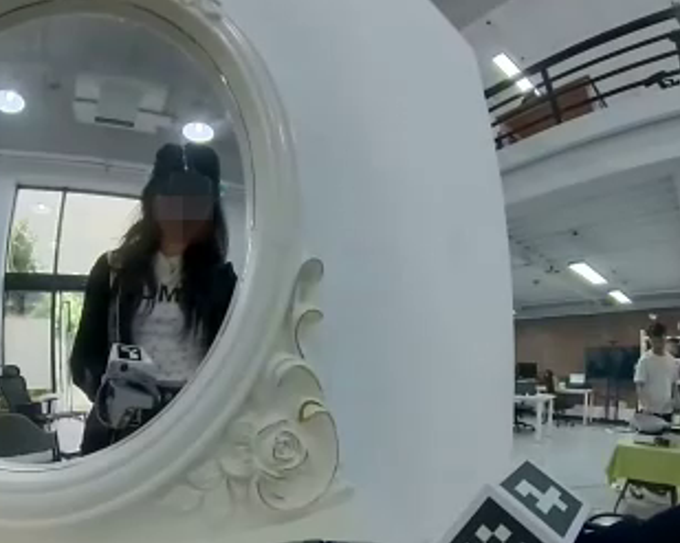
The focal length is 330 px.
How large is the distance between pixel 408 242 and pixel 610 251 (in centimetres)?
458.2

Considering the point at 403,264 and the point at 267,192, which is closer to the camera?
the point at 267,192

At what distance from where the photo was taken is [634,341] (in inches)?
163.62

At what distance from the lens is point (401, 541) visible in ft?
1.336

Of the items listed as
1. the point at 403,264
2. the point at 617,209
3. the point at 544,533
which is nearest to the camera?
the point at 544,533

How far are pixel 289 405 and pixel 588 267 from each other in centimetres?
496.3

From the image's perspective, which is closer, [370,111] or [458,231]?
[370,111]

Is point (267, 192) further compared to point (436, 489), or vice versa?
point (436, 489)

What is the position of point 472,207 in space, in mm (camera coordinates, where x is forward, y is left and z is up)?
(727, -286, 148)

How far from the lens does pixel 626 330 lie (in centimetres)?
430.5

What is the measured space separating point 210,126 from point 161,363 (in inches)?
11.39

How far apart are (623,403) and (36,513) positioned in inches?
245.21

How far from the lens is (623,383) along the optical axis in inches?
159.59

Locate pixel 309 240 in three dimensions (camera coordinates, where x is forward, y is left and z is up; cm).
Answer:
(41.6, 3.7, 3.8)

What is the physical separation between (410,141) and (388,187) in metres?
0.141

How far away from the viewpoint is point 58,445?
223 millimetres

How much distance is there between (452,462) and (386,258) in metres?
0.392

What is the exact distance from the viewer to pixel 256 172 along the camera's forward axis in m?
0.404

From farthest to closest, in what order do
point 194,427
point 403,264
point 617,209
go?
point 617,209 → point 403,264 → point 194,427

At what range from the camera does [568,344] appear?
481.8 cm

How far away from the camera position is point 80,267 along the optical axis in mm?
288

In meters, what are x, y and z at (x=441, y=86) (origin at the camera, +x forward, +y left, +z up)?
(0.771, -0.233, 0.445)

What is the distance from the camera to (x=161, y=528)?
235 millimetres
